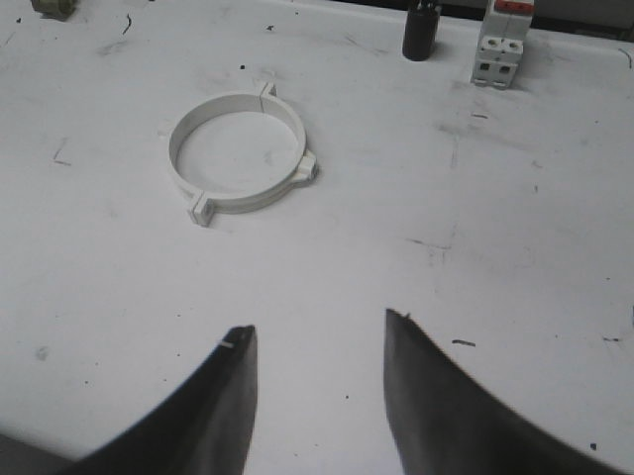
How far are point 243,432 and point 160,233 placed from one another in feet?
1.038

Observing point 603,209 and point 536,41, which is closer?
point 603,209

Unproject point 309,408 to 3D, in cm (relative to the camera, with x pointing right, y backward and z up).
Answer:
(-0.3, -31.8, -11.8)

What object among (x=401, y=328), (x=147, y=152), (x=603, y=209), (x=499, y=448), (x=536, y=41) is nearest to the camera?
(x=499, y=448)

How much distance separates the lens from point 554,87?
0.458m

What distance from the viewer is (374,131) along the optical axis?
44.0cm

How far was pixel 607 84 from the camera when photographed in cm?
45.7

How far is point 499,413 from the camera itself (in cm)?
7.4

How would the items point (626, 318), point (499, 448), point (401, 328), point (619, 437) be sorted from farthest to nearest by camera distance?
point (626, 318) → point (619, 437) → point (401, 328) → point (499, 448)

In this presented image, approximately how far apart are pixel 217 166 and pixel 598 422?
33.6 cm

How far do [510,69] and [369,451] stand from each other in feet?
1.115

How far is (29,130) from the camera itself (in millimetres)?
458

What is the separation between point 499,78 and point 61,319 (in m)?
0.417

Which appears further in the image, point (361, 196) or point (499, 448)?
point (361, 196)

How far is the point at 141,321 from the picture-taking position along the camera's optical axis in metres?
0.354

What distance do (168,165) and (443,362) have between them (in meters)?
0.353

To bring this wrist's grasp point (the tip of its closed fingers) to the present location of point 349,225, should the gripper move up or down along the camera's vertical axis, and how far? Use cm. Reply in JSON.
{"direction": "up", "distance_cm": 3.3}

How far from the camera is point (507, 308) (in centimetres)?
34.7

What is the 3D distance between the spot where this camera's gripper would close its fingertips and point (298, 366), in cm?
22.5

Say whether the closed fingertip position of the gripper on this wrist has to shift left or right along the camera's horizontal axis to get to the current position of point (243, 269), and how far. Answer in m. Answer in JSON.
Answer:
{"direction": "left", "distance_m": 0.057}

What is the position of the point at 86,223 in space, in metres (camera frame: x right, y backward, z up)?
(-0.185, -0.400, 0.002)

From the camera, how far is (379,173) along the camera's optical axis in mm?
415

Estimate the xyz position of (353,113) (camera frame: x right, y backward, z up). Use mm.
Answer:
(36, -452, 105)

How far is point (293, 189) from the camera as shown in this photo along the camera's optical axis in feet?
1.348

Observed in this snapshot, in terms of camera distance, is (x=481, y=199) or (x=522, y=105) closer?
(x=481, y=199)

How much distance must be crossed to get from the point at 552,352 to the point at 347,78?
0.300 meters

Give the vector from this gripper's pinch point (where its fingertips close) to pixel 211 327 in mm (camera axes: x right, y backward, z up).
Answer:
(-76, -233, -40)
